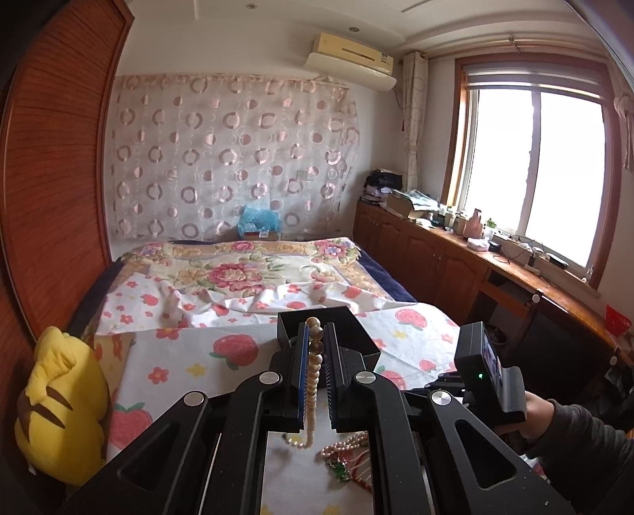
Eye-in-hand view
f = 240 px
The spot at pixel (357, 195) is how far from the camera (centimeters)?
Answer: About 236.9 centimetres
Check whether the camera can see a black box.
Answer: Yes
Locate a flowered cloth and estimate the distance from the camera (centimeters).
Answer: (190, 357), 33.9 centimetres
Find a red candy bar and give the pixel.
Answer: No red candy bar in this image
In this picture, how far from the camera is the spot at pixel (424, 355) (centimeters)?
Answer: About 41.5 centimetres
